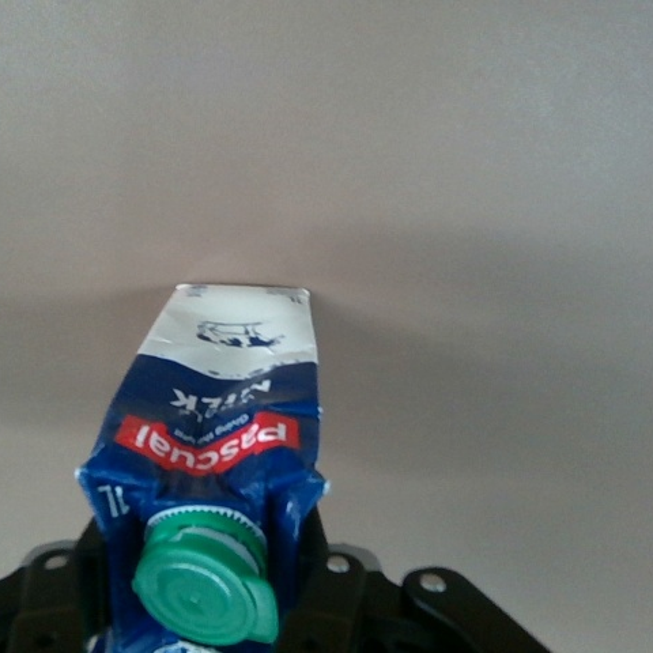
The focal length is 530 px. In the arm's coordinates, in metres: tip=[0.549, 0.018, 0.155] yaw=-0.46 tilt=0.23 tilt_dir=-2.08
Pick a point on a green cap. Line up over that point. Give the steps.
Green cap: pixel (204, 581)
Where the gripper would land: (214, 520)
Offset right in the picture ≈ 0.001 m
Offset up in the picture ≈ 0.018 m (measured parallel to the ground, though from here the point appears below the landing spot)
Picture right, in the arm's axes = (cos(yaw), sin(yaw)) = (cos(-0.46), sin(-0.46)) = (0.896, -0.444)
Picture up, in the arm's axes = (-sin(yaw), cos(yaw)) = (0.444, 0.896)
Move = offset right × picture right + offset up × picture up = 0.001 × (0.896, -0.444) + 0.018 × (0.444, 0.896) = (0.009, 0.016) m
Goal = tip + move = (0.549, 0.018) + (0.009, 0.016) = (0.558, 0.034) m
Distance to move = √(0.009² + 0.016²) = 0.018 m
Lined up to begin with (within 0.02 m)? 0.018 < 0.02, so yes
